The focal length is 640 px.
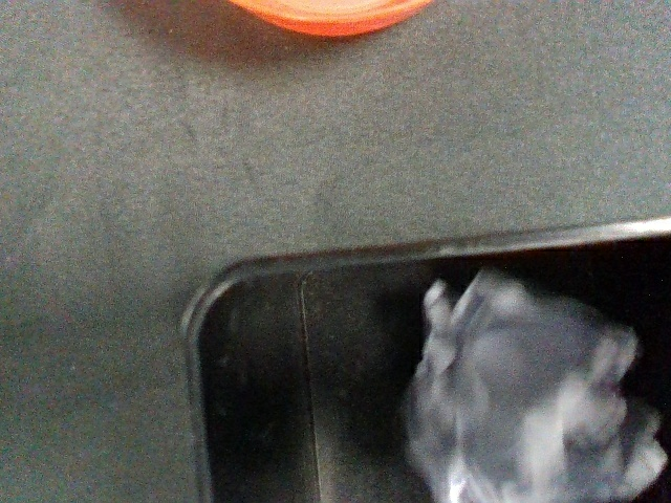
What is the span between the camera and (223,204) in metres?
0.202

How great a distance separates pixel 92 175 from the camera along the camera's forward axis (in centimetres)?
20.3

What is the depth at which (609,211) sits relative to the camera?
200 mm

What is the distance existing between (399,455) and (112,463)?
0.298 ft

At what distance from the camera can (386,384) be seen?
0.655 feet

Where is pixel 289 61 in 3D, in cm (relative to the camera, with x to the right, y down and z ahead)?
(-1.5, -6.0, 20.1)

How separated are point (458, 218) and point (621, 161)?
5.3 centimetres

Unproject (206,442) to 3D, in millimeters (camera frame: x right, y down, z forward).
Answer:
(-15, 21, 72)

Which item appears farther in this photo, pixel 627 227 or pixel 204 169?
pixel 204 169

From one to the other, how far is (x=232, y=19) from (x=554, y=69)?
0.333 feet

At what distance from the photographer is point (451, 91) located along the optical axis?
200 millimetres

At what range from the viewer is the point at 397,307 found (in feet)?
0.654

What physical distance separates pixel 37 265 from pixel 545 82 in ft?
0.556

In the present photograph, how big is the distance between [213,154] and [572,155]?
0.113m

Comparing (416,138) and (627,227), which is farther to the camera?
(416,138)

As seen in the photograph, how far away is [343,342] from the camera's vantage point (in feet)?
0.654

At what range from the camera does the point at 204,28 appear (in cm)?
20.2

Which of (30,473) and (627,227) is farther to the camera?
(30,473)

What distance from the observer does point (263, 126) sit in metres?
0.202

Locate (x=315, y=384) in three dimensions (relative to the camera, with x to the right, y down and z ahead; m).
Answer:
(-0.007, 0.041, 0.200)
